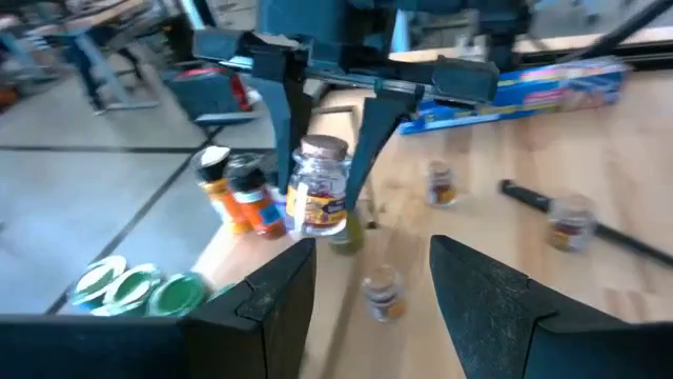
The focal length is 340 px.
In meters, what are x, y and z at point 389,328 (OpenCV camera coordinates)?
(0.053, 0.142, 0.354)

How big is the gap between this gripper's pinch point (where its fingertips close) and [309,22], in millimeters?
96

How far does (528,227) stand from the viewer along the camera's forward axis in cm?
40.6

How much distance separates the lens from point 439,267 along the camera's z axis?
97 millimetres

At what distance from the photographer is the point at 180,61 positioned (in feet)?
10.243

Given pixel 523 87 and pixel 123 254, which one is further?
pixel 123 254

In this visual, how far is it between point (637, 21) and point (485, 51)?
226 millimetres

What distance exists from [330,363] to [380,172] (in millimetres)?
296

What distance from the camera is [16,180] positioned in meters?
2.643

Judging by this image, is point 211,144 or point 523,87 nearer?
point 523,87

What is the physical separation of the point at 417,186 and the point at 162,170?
7.273ft

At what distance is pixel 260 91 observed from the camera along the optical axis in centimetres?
20.1

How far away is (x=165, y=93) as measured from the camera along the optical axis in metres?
3.298

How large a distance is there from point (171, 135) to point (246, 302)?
2.901 metres

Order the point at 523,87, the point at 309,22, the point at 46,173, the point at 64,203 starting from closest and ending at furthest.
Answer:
the point at 309,22 → the point at 523,87 → the point at 64,203 → the point at 46,173

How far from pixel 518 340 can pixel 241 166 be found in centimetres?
33.8

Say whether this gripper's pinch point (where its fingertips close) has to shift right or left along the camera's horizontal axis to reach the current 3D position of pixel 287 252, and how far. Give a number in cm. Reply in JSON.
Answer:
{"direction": "left", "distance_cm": 2.4}

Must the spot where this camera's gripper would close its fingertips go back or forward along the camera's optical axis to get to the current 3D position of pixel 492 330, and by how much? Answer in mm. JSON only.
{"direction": "back", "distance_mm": 40}

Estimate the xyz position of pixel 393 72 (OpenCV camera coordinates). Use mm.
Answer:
(31, -68, 193)

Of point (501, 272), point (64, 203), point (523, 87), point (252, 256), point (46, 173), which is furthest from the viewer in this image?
point (46, 173)

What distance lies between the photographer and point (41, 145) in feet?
9.978

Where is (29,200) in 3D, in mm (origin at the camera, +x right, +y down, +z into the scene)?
(-2181, 59, 2379)

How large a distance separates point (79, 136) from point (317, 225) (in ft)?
12.043

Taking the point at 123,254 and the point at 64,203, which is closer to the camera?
the point at 123,254

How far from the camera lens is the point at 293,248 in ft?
0.309

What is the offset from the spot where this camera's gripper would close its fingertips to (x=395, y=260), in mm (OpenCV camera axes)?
(60, 64, 305)

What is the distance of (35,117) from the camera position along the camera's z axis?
3.625 m
